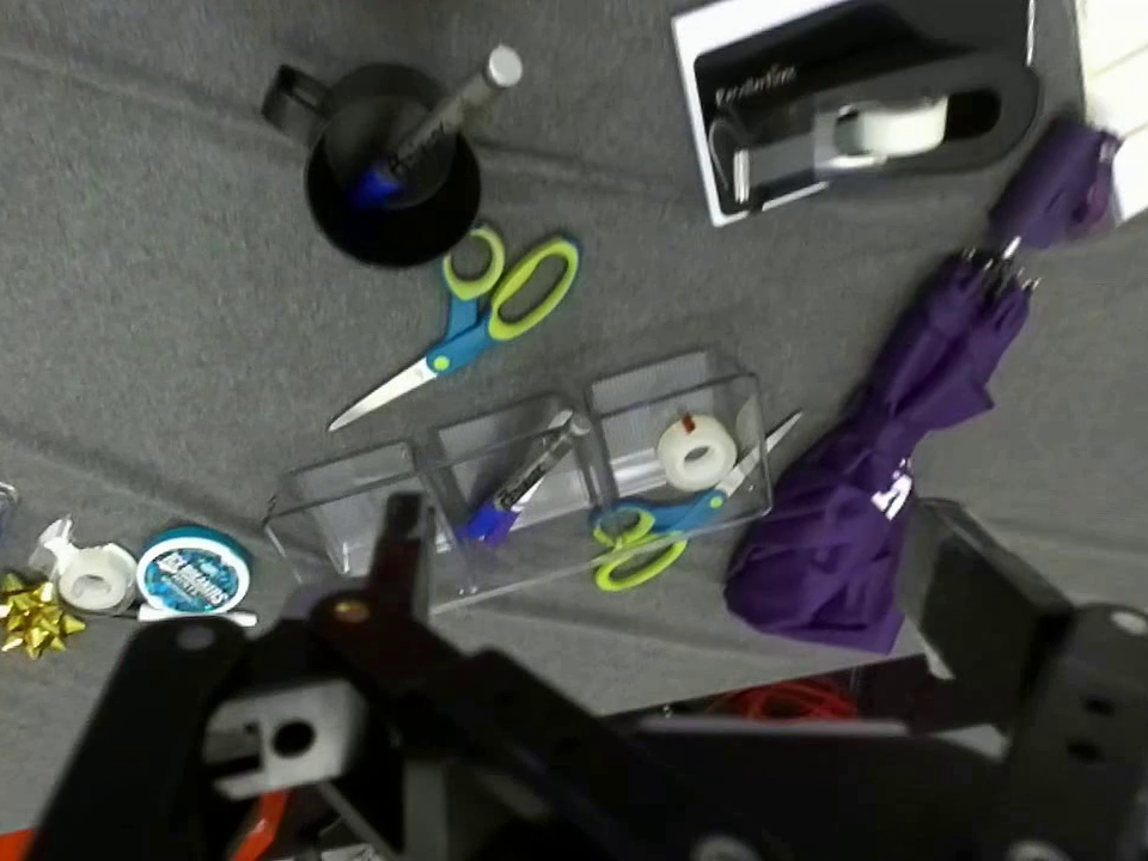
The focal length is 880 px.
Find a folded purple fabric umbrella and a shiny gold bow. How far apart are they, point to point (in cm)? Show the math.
Folded purple fabric umbrella: pixel (830, 526), depth ≈ 64.9 cm
Shiny gold bow: pixel (32, 615), depth ≈ 63.4 cm
Gap across the image ≈ 58.4 cm
Depth gap = 64.9 - 63.4 = 1.5 cm
Total distance = √(gap across the image² + depth gap²) = √(58.4² + 1.5²) = 58.4 cm
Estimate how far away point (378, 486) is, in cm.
63.6
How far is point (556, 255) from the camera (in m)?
0.553
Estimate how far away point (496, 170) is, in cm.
51.6
